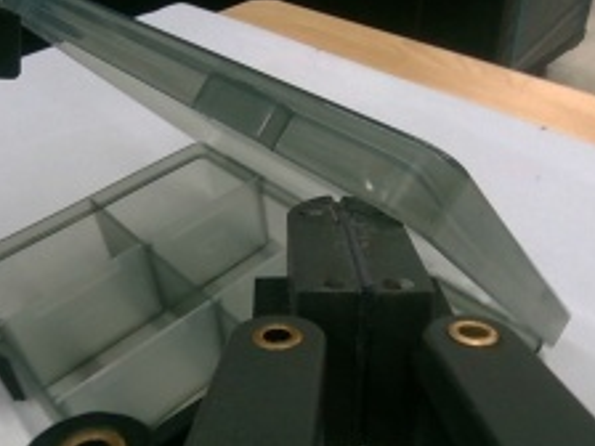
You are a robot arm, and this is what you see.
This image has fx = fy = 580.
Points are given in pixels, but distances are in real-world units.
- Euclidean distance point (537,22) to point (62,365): 1.72 m
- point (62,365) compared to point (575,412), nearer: point (575,412)
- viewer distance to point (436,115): 0.39 m
